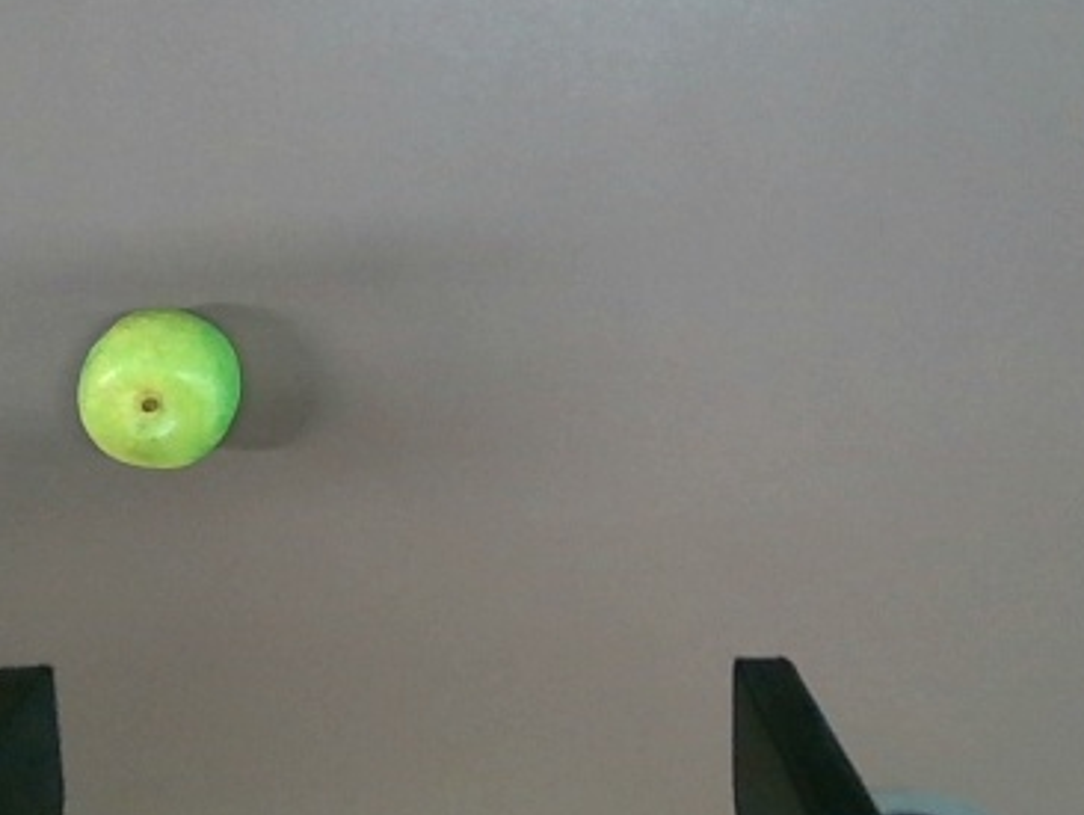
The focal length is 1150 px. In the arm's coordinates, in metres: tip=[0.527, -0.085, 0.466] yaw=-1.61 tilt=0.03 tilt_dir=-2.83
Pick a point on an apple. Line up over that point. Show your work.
Apple: at (158, 386)
Spot straight below the gripper: (435, 252)
Error right in the image: about -0.137 m
Error up in the image: about -0.056 m
Image right, in the arm's axes = (cos(yaw), sin(yaw)) = (cos(-1.61), sin(-1.61)) = (-0.039, -0.999)
Image up, in the arm's axes = (-sin(yaw), cos(yaw)) = (0.999, -0.039)
Move = error right * image right + error up * image up = -0.137 * (-0.039, -0.999) + (-0.056) * (0.999, -0.039) = (-0.051, 0.139) m
Target = tip + move = (0.527, -0.085) + (-0.051, 0.139) = (0.476, 0.054) m
Distance to move = sqrt((-0.051)^2 + 0.139^2) = 0.148 m
Lined up before the move (within 0.02 m)? 0.148 >= 0.02, so no
